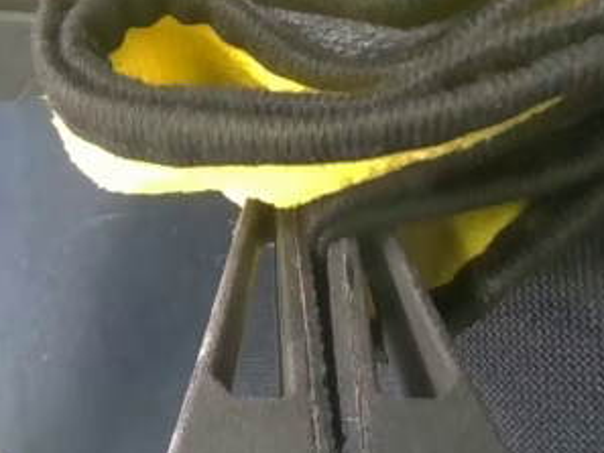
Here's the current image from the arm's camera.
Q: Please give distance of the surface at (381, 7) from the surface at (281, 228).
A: about 39 millimetres
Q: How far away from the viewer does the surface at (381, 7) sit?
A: about 107 millimetres
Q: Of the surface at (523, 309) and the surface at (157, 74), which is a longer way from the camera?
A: the surface at (523, 309)
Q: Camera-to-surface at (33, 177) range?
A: about 330 millimetres
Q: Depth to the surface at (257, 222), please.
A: about 119 millimetres
